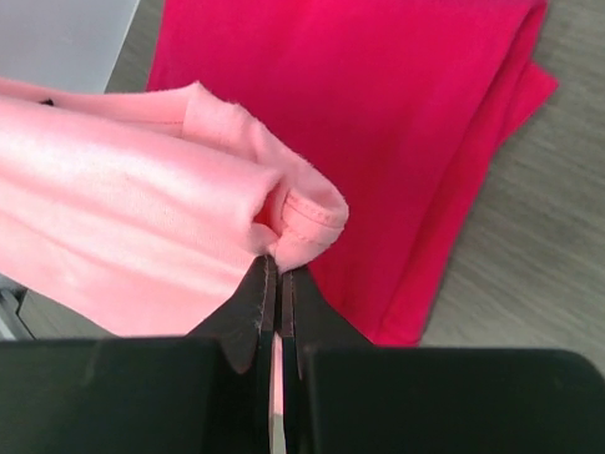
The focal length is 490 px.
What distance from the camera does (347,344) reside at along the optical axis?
8.3 centimetres

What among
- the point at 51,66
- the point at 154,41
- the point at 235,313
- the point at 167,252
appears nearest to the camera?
the point at 235,313

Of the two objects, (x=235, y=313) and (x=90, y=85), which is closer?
(x=235, y=313)

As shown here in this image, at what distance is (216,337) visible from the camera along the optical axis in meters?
0.086

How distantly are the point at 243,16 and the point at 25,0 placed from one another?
0.207 meters

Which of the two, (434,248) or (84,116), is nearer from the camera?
(84,116)

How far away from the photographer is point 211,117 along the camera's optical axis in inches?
6.45

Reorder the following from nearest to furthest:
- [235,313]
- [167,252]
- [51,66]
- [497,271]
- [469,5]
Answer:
[235,313] → [167,252] → [469,5] → [497,271] → [51,66]

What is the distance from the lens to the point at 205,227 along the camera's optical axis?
14.7 centimetres

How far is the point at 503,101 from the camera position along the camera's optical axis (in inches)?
8.83

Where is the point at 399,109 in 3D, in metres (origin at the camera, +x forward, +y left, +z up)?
(0.236, -0.047, 0.057)

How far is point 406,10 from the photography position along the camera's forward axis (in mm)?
233

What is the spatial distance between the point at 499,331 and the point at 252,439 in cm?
21.2

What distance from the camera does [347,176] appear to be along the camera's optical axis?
254 mm

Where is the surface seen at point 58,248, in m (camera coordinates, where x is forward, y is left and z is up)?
(0.196, 0.100, -0.009)

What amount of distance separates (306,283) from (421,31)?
0.162m

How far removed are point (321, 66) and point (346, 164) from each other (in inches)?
2.15

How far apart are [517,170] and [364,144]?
0.245ft

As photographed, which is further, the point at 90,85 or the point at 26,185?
the point at 90,85

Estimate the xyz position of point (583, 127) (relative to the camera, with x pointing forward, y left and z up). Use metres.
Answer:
(0.224, -0.128, 0.045)

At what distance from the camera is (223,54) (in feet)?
0.976

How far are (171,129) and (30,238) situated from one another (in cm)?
8.3

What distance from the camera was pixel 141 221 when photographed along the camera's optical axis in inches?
6.27
